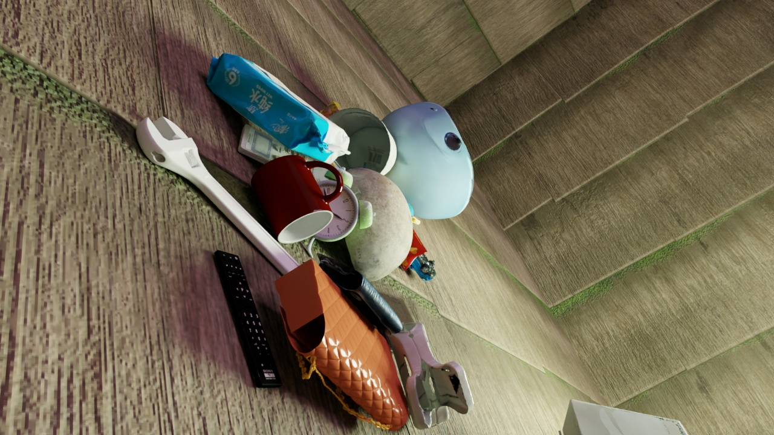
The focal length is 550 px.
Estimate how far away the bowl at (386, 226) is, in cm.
84.1
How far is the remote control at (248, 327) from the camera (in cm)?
51.4
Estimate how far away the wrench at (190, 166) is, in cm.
60.3
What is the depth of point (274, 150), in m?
0.753
